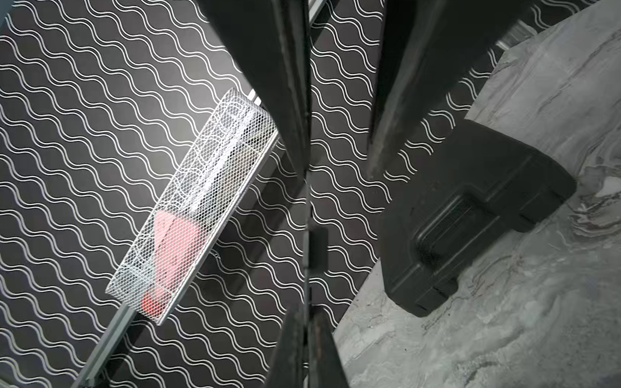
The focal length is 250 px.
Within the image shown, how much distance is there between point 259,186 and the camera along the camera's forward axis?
0.569 meters

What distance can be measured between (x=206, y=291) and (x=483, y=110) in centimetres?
67.8

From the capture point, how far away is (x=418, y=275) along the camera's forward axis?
31.8cm

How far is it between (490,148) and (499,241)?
0.342 feet

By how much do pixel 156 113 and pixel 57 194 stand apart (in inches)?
10.62

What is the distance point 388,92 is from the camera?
0.061 metres

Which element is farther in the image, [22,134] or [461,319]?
[22,134]

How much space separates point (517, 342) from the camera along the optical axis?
0.776 ft

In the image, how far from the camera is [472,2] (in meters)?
0.040

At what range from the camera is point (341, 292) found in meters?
0.574

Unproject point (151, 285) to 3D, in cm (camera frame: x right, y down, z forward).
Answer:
(-28.6, 15.3, 46.3)

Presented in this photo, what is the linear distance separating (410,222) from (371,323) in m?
0.188

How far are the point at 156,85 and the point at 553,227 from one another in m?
0.689

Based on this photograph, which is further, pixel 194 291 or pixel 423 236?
pixel 194 291

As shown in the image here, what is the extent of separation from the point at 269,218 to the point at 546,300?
1.508 ft

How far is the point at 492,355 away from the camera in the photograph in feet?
0.819

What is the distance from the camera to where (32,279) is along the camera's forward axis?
1.808 ft

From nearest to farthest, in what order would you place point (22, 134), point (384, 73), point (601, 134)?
point (384, 73) → point (601, 134) → point (22, 134)

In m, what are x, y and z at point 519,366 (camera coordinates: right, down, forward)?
(0.179, 0.138, 0.225)

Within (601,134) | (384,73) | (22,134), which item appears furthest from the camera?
(22,134)

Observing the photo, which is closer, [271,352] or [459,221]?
[459,221]

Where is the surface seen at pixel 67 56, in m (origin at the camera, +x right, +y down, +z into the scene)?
(-0.521, -0.276, 0.519)

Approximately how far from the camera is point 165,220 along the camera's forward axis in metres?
0.466
